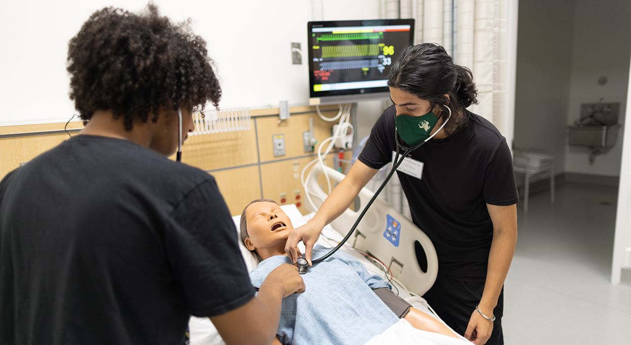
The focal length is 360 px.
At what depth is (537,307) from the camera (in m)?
2.19

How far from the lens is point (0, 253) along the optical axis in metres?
0.64

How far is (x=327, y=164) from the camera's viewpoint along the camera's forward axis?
8.39 feet

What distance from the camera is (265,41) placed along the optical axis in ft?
7.58

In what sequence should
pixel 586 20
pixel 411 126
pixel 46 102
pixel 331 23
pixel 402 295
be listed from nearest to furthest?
pixel 411 126 < pixel 402 295 < pixel 46 102 < pixel 331 23 < pixel 586 20

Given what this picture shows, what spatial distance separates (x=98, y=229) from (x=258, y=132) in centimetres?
175

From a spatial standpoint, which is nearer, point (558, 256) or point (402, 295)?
point (402, 295)

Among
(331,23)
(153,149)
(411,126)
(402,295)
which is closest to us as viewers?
(153,149)

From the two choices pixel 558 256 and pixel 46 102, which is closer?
pixel 46 102

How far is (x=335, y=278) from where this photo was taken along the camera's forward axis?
128 centimetres

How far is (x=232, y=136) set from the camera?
85.0 inches

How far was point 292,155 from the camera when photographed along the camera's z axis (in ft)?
7.88

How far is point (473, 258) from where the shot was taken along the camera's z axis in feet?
4.46

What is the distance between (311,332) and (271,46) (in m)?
1.82

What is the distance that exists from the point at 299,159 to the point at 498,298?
1.46 metres

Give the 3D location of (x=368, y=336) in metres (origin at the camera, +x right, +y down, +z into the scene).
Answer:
(0.16, 0.49, 1.07)

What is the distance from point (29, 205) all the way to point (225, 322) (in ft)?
1.18

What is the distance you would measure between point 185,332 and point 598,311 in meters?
2.42

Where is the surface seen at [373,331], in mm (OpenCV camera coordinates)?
(176, 484, 1098)

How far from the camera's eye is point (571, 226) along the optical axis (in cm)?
338

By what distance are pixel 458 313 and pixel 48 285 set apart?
1.36m

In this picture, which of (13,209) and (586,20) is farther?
(586,20)

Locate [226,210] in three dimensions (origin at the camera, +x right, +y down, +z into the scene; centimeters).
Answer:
(-15, 6, 60)
